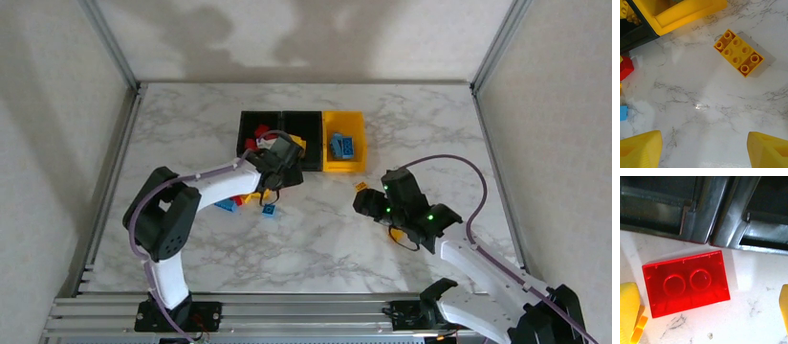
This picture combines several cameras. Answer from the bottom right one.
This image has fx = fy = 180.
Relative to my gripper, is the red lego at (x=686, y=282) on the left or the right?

left

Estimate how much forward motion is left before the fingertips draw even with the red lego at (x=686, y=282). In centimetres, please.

1.2 centimetres

